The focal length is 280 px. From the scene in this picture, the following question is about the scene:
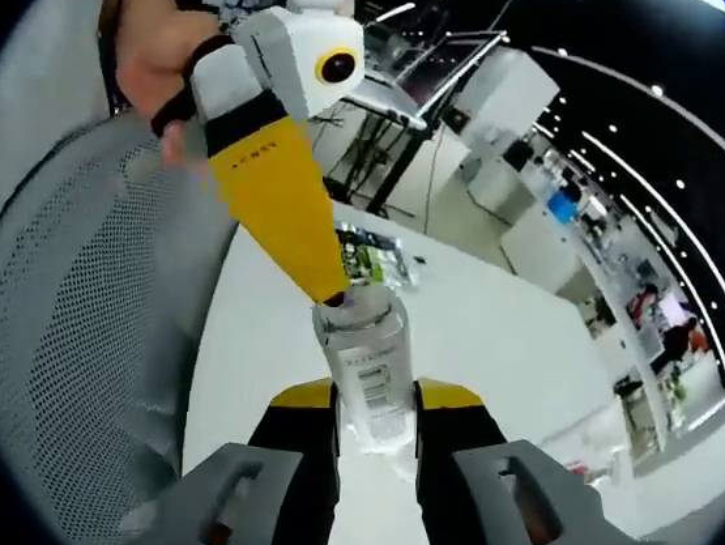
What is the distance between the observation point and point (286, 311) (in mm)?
292

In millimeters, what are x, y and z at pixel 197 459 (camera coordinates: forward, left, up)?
(154, 134, -151)

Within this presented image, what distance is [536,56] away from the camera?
2.79m

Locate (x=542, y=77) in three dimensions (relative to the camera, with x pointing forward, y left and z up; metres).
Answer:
(2.902, -2.888, 3.136)

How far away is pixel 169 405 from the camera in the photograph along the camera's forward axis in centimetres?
17.7

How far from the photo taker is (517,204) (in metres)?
3.35

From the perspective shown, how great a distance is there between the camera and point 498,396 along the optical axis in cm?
35.7

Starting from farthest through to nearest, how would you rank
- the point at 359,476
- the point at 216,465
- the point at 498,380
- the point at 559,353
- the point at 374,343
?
1. the point at 559,353
2. the point at 498,380
3. the point at 359,476
4. the point at 374,343
5. the point at 216,465

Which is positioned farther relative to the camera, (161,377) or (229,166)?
(161,377)

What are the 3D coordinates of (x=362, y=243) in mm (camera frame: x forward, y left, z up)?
(430, 0, 45)

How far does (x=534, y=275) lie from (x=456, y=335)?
8.333 feet

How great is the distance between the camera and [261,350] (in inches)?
9.79

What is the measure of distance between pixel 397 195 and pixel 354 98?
5.695ft

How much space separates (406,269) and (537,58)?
506.3cm

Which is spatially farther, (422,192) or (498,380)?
(422,192)

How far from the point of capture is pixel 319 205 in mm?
65

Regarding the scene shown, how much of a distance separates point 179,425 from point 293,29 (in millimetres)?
288

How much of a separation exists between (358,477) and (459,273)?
1.388 feet

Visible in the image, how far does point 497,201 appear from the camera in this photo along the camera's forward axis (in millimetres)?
3382

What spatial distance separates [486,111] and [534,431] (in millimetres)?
4516

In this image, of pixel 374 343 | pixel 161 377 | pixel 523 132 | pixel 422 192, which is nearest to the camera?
pixel 374 343

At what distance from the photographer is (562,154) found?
13.732 ft

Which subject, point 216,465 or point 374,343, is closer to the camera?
point 216,465
